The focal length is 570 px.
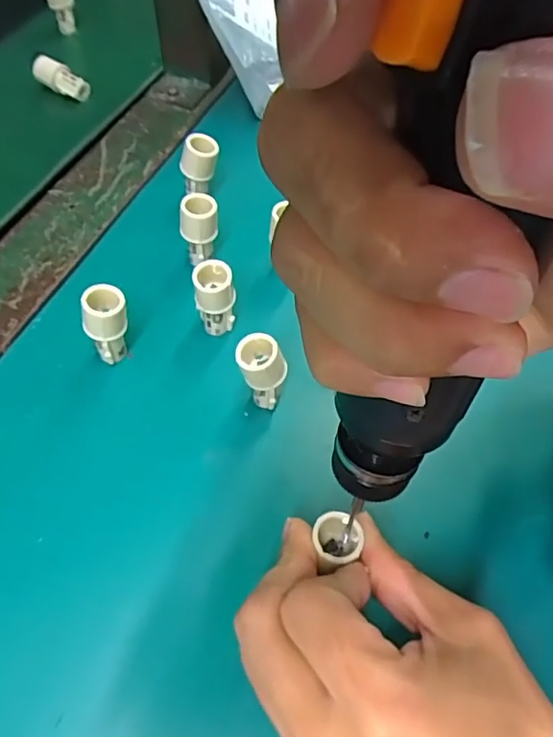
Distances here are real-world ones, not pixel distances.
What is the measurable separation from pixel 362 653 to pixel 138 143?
0.349 m

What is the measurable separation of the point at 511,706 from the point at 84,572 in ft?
0.556

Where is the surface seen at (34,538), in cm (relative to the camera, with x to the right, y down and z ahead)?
(-10.4, 7.3, 24.7)

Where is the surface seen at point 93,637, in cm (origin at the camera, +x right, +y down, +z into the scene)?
(-7.3, 10.7, 22.8)

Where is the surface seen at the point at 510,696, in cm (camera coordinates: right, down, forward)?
(6.7, 9.3, 16.3)

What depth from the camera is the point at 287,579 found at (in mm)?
189

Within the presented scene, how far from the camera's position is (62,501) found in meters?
0.258

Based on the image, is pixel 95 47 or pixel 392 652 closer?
pixel 392 652

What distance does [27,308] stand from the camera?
0.305 metres

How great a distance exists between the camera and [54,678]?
8.49 inches

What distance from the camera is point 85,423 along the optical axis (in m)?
0.276

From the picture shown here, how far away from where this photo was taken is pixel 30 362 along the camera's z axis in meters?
0.290

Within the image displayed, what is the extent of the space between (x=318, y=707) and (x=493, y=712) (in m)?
0.048

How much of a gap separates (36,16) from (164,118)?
0.569 feet

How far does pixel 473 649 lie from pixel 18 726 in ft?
0.524

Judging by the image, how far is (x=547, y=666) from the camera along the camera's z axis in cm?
20.3

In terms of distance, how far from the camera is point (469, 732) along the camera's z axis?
152mm

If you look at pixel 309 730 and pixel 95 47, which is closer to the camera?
pixel 309 730

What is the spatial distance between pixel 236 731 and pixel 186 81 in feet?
1.361

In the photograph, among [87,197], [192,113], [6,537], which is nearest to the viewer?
[6,537]

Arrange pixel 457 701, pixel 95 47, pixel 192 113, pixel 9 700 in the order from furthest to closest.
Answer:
1. pixel 95 47
2. pixel 192 113
3. pixel 9 700
4. pixel 457 701

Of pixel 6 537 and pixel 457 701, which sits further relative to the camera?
pixel 6 537

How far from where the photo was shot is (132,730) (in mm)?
208
